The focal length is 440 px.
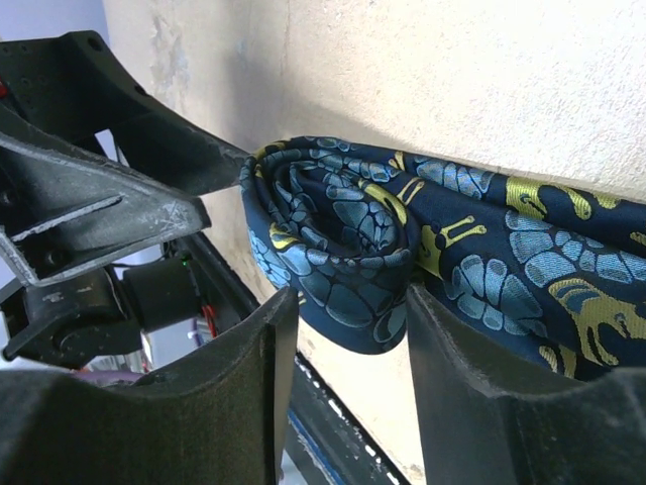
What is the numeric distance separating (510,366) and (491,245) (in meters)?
0.07

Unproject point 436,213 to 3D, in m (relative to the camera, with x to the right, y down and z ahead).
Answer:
(0.041, -0.010, 0.155)

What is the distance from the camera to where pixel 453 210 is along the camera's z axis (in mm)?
150

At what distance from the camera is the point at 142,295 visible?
0.39m

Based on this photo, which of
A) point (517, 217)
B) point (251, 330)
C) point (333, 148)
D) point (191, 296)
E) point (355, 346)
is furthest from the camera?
point (191, 296)

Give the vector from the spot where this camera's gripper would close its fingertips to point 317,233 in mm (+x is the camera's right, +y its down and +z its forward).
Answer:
(-12, -21, 14)

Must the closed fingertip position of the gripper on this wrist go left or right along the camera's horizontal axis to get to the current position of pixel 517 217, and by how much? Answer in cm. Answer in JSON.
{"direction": "right", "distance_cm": 5.0}

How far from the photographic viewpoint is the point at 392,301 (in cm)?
15.2

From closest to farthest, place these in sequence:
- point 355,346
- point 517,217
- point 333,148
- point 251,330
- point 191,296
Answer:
point 251,330
point 517,217
point 355,346
point 333,148
point 191,296

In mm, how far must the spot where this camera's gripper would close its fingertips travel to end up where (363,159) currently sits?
65

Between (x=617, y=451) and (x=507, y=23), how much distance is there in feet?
0.41

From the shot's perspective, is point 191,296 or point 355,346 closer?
point 355,346

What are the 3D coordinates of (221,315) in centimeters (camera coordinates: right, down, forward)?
(-9.0, 6.6, 39.9)

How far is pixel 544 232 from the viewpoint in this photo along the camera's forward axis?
0.12 metres

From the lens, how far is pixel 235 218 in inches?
13.50

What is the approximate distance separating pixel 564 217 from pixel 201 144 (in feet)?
0.60

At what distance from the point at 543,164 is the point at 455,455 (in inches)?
3.63

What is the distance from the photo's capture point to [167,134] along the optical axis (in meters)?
0.24

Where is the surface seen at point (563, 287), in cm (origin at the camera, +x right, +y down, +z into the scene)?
(6.7, 1.3, 11.7)

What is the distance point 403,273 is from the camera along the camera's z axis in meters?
0.15

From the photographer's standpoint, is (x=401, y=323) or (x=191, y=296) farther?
(x=191, y=296)

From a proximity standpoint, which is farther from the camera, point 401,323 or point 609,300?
point 401,323

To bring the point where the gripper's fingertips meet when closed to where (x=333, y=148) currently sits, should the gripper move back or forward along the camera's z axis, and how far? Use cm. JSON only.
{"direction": "forward", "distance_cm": 4.9}

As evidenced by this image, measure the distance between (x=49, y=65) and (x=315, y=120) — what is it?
136 millimetres

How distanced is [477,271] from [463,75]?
0.213ft

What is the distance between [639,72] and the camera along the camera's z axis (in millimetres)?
100

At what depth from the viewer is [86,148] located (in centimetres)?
24.4
